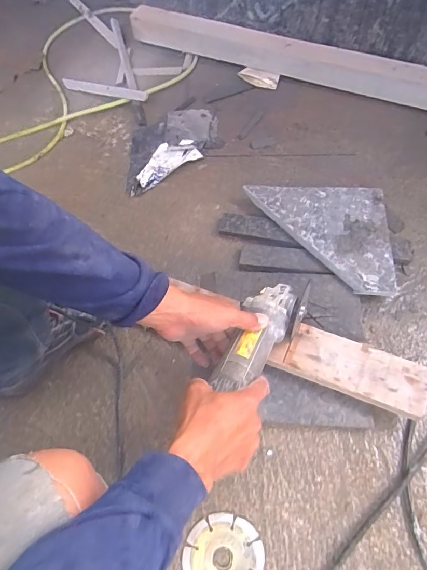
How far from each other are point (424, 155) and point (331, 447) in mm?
650

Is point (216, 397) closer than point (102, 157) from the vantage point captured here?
Yes

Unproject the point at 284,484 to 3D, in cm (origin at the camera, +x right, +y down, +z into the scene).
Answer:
(10.2, 28.8, 53.6)

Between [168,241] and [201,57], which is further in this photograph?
[201,57]

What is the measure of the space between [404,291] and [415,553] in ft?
1.307

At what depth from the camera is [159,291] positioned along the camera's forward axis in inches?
17.40

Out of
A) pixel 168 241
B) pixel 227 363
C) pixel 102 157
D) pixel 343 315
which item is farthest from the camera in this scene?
pixel 102 157

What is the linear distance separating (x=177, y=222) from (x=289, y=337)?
0.346m

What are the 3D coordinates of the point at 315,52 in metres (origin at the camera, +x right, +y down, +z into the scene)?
(0.241, -0.547, 0.916)

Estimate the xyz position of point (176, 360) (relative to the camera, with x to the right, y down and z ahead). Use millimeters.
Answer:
(-61, 128, 638)

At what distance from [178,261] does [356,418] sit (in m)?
0.411

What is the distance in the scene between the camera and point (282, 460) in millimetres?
552

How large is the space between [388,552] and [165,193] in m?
0.728

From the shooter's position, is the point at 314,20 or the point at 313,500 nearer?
the point at 313,500

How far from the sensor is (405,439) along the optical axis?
0.556 meters

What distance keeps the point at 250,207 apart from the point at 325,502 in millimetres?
540

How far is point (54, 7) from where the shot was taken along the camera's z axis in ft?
4.143

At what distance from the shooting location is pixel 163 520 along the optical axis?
307mm

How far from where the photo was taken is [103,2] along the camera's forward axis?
1.230 metres

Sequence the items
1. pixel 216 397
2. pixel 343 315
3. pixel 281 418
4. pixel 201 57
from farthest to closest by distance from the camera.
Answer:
pixel 201 57 → pixel 343 315 → pixel 281 418 → pixel 216 397

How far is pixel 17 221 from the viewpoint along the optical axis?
33.2 centimetres

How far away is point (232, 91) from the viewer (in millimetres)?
978

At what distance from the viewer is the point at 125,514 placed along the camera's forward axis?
304 millimetres
